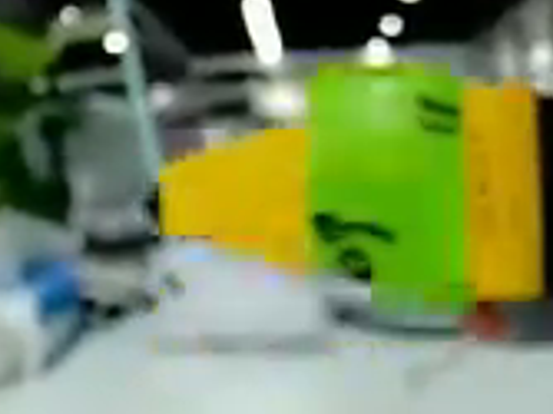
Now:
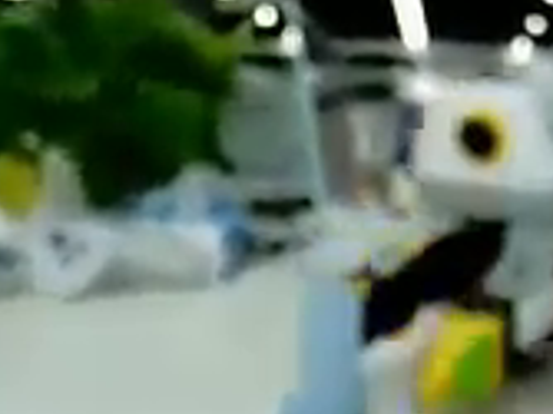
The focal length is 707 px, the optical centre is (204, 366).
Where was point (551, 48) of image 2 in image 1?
[406, 47]
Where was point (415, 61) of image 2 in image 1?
[270, 74]
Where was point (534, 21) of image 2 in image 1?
[389, 22]
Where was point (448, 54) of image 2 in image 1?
[304, 64]
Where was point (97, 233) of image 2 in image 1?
out of view
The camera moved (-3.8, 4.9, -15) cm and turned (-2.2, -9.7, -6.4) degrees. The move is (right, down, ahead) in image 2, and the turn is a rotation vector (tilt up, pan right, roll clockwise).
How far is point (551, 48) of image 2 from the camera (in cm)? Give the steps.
Same point in image 1: (406, 47)
Lens distortion: too large to triangulate
Depth ≈ 523.0 cm
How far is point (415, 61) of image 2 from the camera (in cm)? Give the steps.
Same point in image 1: (270, 74)
Lens distortion: too large to triangulate
Depth ≈ 542.4 cm
